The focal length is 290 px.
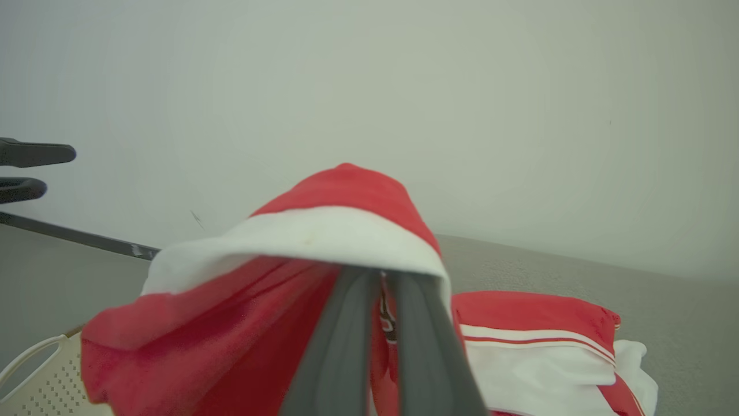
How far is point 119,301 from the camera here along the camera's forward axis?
644 mm

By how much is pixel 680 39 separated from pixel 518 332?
0.507 m

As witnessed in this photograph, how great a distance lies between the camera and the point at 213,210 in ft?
2.201

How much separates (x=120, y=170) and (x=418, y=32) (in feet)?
2.367

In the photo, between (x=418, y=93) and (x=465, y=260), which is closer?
(x=465, y=260)

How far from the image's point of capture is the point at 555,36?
1.362 ft

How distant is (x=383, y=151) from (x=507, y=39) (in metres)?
0.266

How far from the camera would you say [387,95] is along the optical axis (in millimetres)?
498

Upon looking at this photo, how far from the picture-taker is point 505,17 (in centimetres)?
41.4

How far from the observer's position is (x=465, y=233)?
1.993 ft

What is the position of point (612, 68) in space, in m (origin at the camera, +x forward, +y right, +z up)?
(0.420, 0.371, 0.213)

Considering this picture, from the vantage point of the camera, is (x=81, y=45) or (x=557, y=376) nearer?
(x=557, y=376)

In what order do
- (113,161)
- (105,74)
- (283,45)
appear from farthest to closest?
(113,161)
(105,74)
(283,45)

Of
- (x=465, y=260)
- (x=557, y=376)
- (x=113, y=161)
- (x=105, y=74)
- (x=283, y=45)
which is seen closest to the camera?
(x=557, y=376)

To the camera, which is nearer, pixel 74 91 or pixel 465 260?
pixel 465 260

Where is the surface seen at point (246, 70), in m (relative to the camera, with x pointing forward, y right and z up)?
(0.513, -0.225, 0.249)

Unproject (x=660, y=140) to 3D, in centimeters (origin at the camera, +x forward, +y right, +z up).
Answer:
(45.3, 48.3, 11.2)

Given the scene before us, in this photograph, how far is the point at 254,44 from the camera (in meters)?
0.488

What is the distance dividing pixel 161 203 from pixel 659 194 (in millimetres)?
1048

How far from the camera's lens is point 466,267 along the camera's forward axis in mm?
404

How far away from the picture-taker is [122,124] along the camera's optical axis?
0.597 meters

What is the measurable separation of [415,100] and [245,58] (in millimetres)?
313

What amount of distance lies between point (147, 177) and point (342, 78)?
0.520 m
